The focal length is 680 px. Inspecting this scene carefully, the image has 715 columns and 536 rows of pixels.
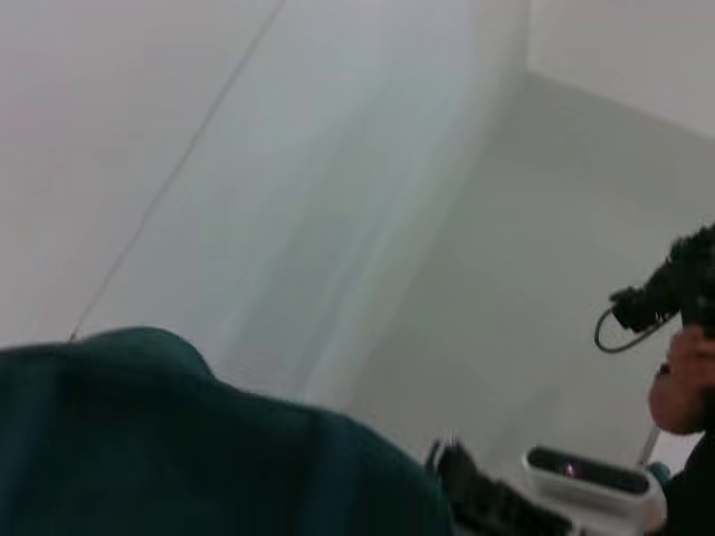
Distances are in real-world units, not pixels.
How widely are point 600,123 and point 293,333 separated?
3.214 feet

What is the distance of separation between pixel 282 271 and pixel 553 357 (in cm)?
82.5

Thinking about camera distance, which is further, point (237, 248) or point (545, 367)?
point (545, 367)

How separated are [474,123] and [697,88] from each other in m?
0.492

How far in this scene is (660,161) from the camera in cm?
161.2

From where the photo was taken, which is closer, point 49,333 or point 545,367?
point 49,333

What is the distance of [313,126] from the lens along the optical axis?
873mm

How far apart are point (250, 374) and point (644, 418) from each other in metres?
0.944

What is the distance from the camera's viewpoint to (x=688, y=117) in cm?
157.5

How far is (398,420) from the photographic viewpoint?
1.559 m

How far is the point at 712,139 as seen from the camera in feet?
5.243

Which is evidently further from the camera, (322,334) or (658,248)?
(658,248)

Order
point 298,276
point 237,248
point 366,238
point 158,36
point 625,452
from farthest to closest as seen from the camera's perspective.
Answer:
point 625,452 → point 366,238 → point 298,276 → point 237,248 → point 158,36

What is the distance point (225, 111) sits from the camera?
701mm

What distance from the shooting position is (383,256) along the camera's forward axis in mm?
1355

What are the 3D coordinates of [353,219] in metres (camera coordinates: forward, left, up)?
(1.133, -0.005, 0.086)

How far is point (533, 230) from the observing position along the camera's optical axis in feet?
5.286

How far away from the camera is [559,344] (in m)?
1.559

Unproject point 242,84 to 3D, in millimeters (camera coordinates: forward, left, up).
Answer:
(708, 112, 194)

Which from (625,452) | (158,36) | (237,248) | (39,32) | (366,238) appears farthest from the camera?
(625,452)

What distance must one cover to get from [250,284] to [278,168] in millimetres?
170

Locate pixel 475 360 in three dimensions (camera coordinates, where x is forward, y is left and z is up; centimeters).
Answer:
(157.0, -28.7, -20.6)

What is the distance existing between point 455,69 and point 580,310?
2.160ft
